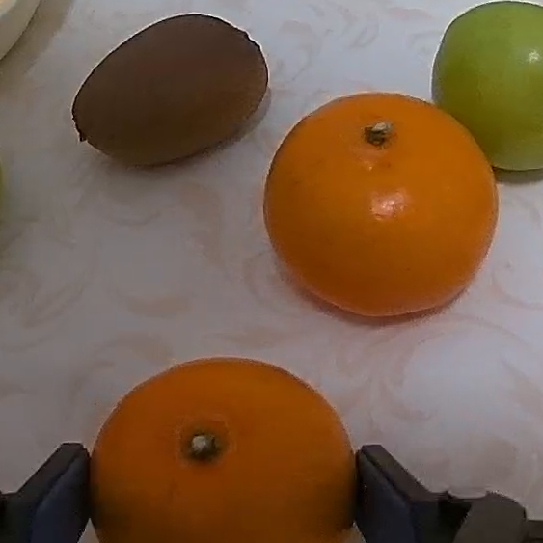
> Moving sideways, through which edge could the kiwi leave the frame after the shorter trip: left or right?
left
> If the robot was trying to centre the oranges, did its aim overshoot to the right?
no
> In top-left-origin pixel coordinates, would checking whether the y of the kiwi exceeds the y of the oranges return true?
no
> Pulling a blind down over this picture from the top, which disappears first: the oranges or the kiwi?
the kiwi
> If someone looks at this photo as it is, which side, right or left, should they search for the oranges?
right
